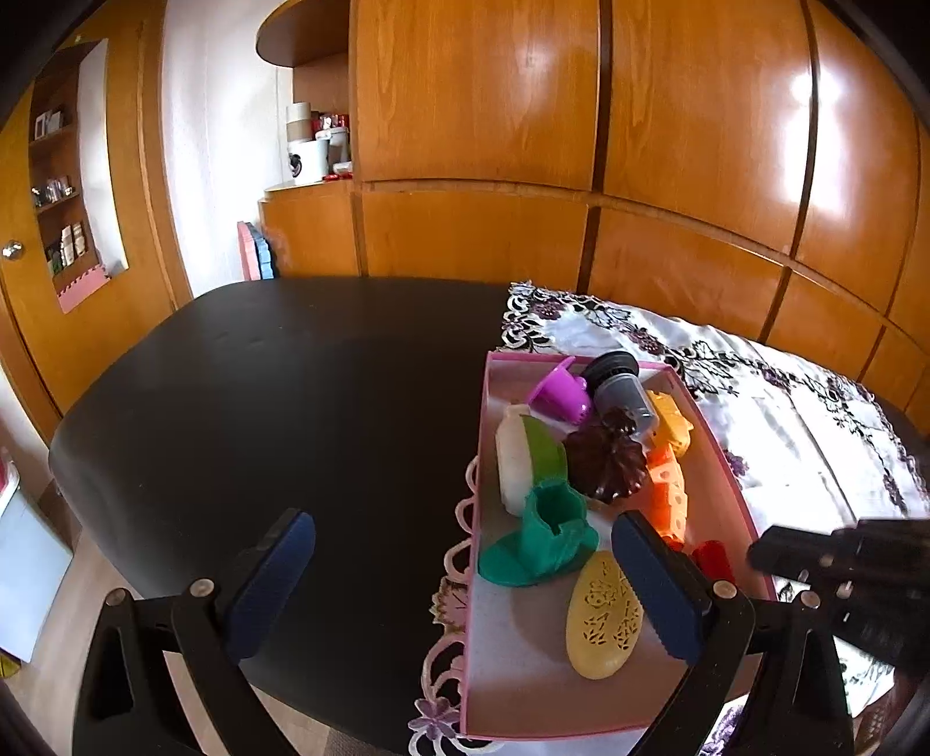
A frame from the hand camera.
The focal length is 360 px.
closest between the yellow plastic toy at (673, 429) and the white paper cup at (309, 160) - The yellow plastic toy.
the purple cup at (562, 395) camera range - 281 millimeters.
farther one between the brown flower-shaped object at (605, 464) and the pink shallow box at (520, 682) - The brown flower-shaped object.
